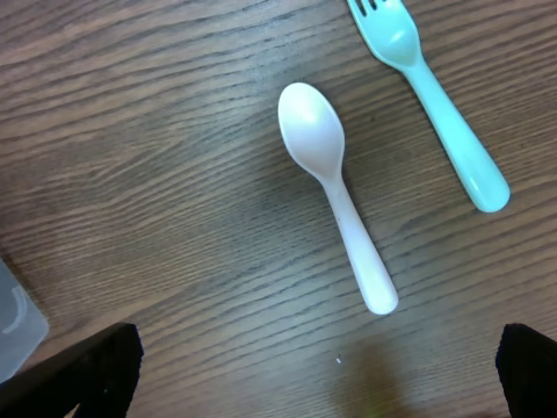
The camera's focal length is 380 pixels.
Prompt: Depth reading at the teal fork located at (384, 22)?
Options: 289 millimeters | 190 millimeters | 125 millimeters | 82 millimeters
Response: 190 millimeters

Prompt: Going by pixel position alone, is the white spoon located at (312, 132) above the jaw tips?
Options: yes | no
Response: yes

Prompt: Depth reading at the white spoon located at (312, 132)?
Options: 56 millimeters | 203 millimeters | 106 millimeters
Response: 203 millimeters

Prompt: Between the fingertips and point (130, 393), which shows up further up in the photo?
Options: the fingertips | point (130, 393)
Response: the fingertips

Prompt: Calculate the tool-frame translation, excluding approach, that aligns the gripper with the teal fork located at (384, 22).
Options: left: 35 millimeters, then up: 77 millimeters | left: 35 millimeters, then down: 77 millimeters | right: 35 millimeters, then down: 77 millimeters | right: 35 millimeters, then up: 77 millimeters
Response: right: 35 millimeters, then up: 77 millimeters

